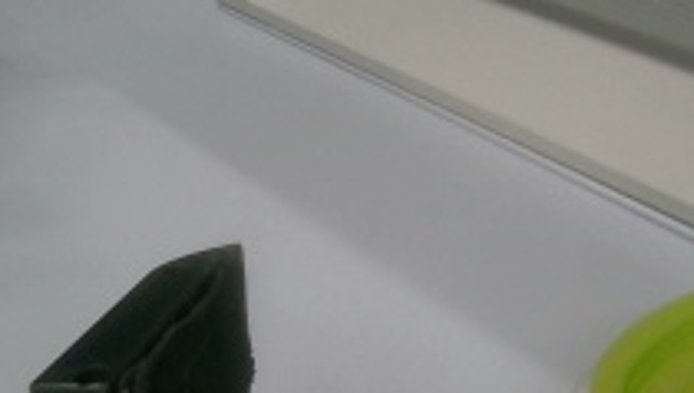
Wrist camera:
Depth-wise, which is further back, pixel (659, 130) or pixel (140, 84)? pixel (140, 84)
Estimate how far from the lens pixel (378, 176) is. 30.2 centimeters
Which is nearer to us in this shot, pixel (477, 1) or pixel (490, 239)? pixel (490, 239)
